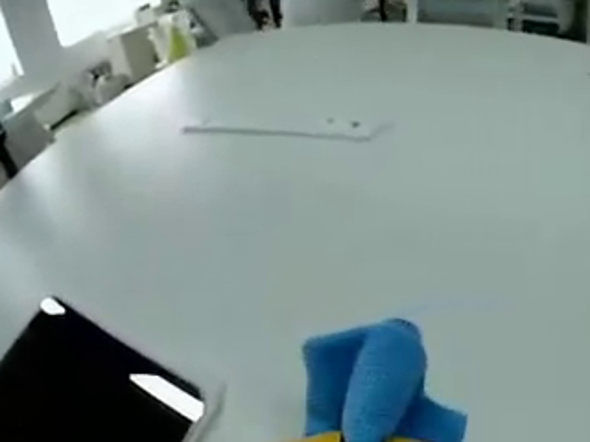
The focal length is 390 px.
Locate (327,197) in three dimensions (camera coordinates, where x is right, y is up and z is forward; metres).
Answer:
(0.028, 0.020, 0.338)

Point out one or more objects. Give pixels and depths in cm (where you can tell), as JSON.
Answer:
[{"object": "thin white strip", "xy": [281, 129], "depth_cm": 46.7}, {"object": "blue cleaning cloth", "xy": [369, 385], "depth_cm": 10.2}, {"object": "mirror", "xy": [85, 428]}]

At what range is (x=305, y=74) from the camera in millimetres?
625

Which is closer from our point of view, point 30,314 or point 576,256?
point 576,256

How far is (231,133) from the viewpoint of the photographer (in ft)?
1.630

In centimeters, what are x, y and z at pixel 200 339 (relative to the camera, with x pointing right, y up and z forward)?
(-6.6, -7.9, 25.0)

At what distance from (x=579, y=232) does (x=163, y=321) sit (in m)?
0.325

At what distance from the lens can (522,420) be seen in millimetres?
156

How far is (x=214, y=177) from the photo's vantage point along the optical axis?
41.3 centimetres

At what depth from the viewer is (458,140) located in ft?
1.214

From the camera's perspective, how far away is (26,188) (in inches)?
23.77

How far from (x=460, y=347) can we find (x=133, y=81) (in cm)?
485.4

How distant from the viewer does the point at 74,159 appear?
0.623 m

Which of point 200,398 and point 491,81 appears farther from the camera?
point 491,81

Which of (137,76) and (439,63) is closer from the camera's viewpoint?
(439,63)

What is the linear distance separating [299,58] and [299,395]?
669 millimetres

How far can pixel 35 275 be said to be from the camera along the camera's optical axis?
14.52 inches

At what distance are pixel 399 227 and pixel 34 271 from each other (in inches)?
15.65
